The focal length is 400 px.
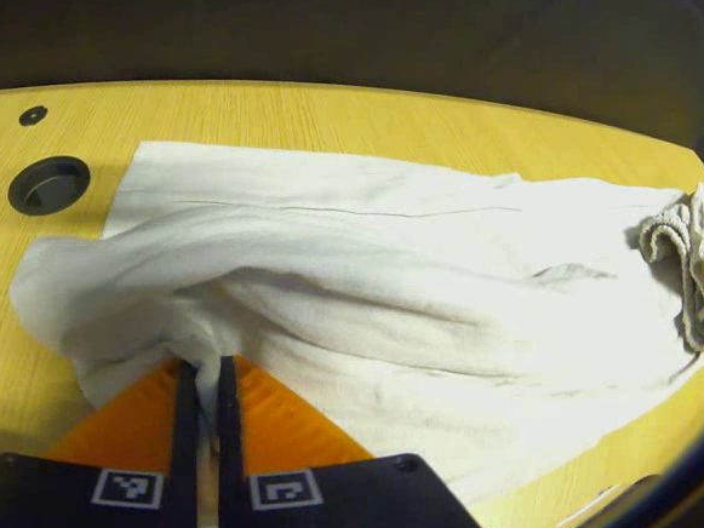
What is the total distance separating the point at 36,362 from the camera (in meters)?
0.129

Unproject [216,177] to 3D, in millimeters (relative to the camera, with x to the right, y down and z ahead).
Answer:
(-75, -55, 202)

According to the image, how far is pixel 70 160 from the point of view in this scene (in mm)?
182

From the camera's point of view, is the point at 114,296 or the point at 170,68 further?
the point at 170,68

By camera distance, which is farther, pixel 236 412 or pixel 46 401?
pixel 46 401

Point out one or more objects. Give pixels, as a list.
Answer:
- bunched cord (690, 262)

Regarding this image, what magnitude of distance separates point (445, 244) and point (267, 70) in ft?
0.617

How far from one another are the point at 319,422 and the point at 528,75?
0.324m

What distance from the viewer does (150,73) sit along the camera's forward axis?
225 mm

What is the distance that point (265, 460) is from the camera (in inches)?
3.24

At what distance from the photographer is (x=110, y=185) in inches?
7.38

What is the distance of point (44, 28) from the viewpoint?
146mm

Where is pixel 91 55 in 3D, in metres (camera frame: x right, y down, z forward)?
(-0.173, -0.168, 0.188)

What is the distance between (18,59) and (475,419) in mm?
387

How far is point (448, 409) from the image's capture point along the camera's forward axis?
161 millimetres

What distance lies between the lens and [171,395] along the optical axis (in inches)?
4.07

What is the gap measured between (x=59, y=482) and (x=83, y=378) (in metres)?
0.095

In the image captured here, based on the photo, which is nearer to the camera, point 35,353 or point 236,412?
point 236,412
